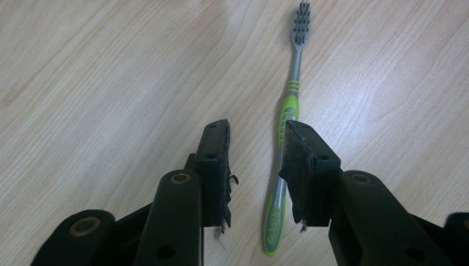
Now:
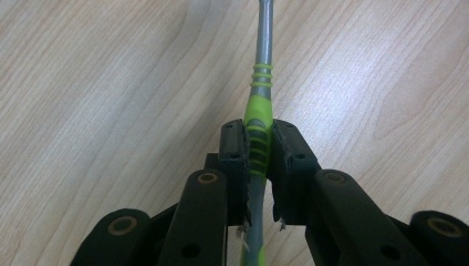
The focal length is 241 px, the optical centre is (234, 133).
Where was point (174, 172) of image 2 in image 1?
hidden
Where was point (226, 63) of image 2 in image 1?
[254, 62]
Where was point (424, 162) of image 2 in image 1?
[409, 142]
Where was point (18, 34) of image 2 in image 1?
[105, 38]
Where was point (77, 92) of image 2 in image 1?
[143, 80]
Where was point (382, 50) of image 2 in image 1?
[373, 54]
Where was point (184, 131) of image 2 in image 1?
[220, 111]
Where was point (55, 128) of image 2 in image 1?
[125, 106]
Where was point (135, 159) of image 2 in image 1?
[182, 131]
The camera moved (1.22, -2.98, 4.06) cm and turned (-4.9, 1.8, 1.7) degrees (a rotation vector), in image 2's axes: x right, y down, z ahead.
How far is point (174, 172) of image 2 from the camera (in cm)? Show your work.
In image 1: hidden, so can't triangulate
Depth: about 13.9 cm
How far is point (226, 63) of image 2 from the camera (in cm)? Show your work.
In image 1: (254, 62)
Lens distortion: small
Without the rotation = (254, 62) rotated by (4.9, -1.8, -1.7) degrees = (244, 39)
Parallax in y = 39 - 63 = -24 px
Pixels from centre = 39 - 133 = -94 px
Depth = (focal length * move down - pixels from centre * move ahead) / parallax = (241 * (-2.98) - (-94) * 4.06) / (-24) = (-718.18 - (-381.64)) / (-24) = -336.54 / (-24) = 14.0 cm
